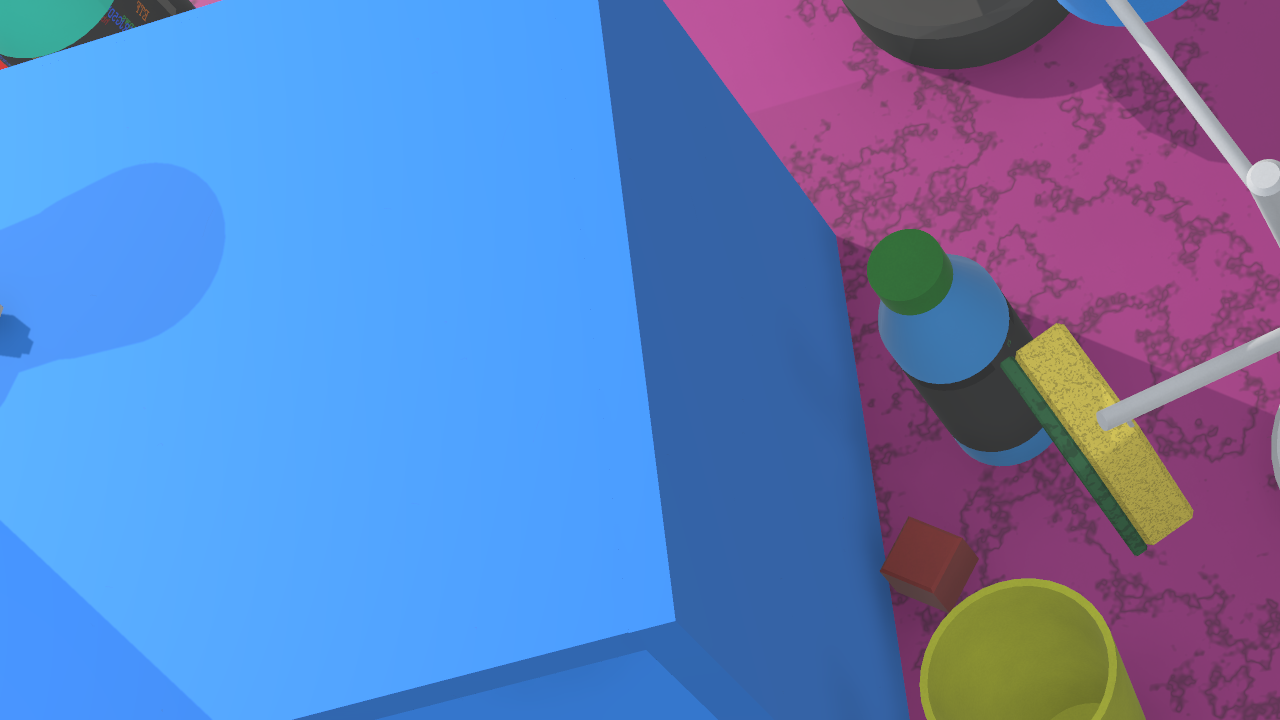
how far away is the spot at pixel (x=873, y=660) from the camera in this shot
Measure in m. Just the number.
1.57

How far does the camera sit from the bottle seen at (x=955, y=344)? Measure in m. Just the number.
1.55

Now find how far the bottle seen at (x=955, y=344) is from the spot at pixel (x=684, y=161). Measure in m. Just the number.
0.13

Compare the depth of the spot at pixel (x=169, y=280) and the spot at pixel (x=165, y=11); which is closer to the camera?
spot at pixel (x=169, y=280)

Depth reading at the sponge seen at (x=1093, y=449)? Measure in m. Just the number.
1.46

